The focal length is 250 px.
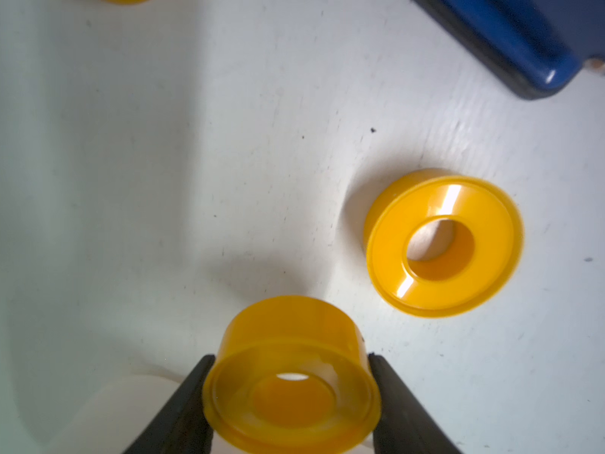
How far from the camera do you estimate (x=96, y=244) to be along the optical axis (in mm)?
129

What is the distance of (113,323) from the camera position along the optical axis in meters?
0.146

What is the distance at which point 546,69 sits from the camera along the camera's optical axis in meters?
0.080

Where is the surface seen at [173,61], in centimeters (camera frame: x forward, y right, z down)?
(9.6, -4.9, -6.0)

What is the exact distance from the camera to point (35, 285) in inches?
5.57

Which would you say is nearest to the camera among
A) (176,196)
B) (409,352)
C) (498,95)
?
(498,95)

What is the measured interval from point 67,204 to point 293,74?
122mm

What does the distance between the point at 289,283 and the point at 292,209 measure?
0.036 m

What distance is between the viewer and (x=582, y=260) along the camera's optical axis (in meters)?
0.113

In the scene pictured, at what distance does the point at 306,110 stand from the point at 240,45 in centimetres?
3.2

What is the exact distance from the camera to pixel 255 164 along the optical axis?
0.108 m

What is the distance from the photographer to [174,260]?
12.8cm

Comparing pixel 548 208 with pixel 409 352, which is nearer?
pixel 548 208

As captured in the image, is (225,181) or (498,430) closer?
(225,181)

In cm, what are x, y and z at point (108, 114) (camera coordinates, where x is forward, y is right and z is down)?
(10.5, -8.1, -4.4)

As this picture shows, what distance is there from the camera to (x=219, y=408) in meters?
0.078

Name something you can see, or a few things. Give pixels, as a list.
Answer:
- small yellow sealing tape roll (293,377)
